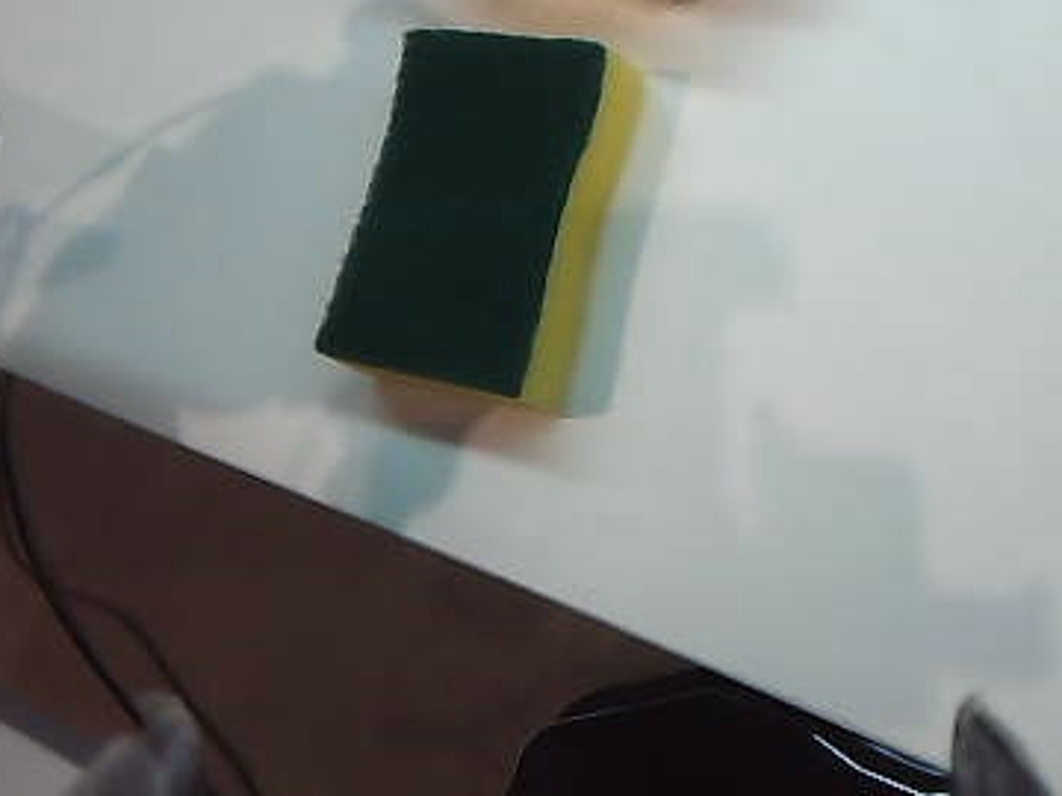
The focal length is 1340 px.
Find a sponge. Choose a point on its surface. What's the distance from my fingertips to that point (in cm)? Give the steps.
Where the fingertips would meet: pixel (581, 724), depth ≈ 9.6 cm
Sponge: pixel (464, 281), depth ≈ 37.5 cm
Ahead = object depth - fingertip depth = 37.5 - 9.6 = 27.9 cm
Right of the fingertips ≈ -5.9 cm
Down from the fingertips ≈ -1.5 cm
Straight-line distance = √(ahead² + right² + down²) = √(27.9² + (-5.9)² + (-1.5)²) = 28.6 cm
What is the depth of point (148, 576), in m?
1.459
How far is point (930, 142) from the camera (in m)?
0.361
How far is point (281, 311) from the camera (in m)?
0.434
